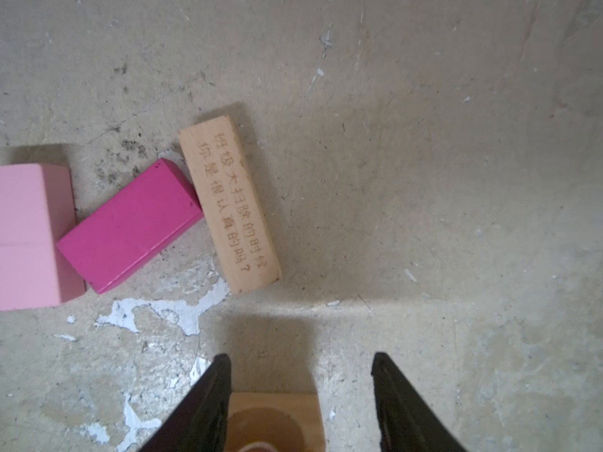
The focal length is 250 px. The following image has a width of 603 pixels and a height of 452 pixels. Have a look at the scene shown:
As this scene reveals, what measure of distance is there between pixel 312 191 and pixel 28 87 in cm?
14.4

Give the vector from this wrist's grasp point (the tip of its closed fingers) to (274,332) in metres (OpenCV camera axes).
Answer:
(-0.013, 0.003, 0.042)

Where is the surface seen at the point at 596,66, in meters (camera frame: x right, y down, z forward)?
(0.158, -0.080, 0.136)

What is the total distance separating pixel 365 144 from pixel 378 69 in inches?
1.41

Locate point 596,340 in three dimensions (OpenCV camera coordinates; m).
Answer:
(0.172, 0.062, 0.148)

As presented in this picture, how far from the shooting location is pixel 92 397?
13.4cm

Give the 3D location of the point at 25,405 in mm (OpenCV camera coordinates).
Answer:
(-144, 88, 132)

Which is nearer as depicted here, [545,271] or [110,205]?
[110,205]

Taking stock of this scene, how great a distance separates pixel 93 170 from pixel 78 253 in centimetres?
3.9

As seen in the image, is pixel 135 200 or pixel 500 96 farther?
pixel 500 96

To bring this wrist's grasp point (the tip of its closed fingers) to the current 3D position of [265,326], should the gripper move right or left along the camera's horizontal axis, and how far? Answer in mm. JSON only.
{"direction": "left", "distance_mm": 18}

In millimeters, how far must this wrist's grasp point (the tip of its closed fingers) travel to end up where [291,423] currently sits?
47

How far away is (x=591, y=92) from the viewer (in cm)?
13.7

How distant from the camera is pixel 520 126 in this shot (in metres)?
0.136

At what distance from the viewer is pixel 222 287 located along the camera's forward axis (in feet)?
0.439

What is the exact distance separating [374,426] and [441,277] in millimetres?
88

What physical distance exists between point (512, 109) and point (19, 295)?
0.840 ft

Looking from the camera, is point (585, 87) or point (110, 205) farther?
point (585, 87)

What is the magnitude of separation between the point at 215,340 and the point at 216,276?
32 mm

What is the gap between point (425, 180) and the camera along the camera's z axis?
0.444 ft

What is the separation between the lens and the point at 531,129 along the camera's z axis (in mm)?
137

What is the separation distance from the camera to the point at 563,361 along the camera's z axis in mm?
148

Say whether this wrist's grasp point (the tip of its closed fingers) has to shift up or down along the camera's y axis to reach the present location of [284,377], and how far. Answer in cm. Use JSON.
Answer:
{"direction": "down", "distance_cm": 2.7}

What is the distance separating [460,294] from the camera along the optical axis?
0.463ft

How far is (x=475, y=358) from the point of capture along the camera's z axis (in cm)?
14.5
